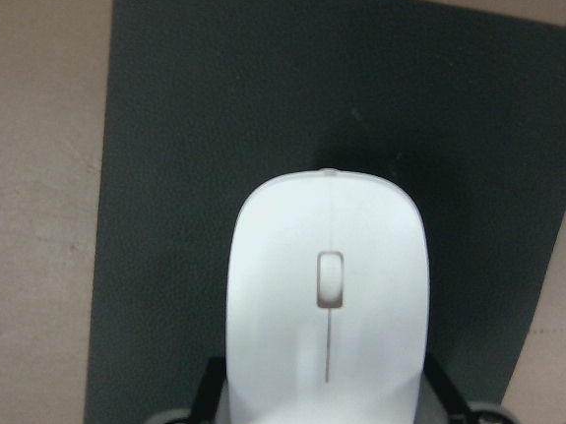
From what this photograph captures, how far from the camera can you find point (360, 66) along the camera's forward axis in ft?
0.492

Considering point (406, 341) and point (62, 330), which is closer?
point (406, 341)

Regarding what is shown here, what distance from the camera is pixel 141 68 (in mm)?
152

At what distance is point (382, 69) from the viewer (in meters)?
0.150

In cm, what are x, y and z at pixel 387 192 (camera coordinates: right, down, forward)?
(3.1, -0.6, 13.7)

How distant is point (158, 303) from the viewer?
17.3cm

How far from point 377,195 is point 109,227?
0.096 m

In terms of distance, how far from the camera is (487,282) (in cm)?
16.8

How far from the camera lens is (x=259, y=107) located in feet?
0.505

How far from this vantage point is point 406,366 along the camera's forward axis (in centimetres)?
14.0

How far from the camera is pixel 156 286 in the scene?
0.561 feet

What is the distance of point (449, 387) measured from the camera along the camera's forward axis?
128 millimetres

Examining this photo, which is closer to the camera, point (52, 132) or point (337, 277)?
point (337, 277)

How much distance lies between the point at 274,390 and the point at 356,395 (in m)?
0.025

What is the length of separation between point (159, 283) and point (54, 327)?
0.152 ft

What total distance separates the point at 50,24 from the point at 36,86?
21mm

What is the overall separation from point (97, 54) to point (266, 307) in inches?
3.91

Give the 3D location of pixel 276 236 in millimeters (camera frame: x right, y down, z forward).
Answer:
(-2, 7, 136)

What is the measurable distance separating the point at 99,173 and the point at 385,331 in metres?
0.110

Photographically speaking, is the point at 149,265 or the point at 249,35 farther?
the point at 149,265

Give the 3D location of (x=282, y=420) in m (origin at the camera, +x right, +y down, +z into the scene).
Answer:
(0.000, 0.065, 0.141)
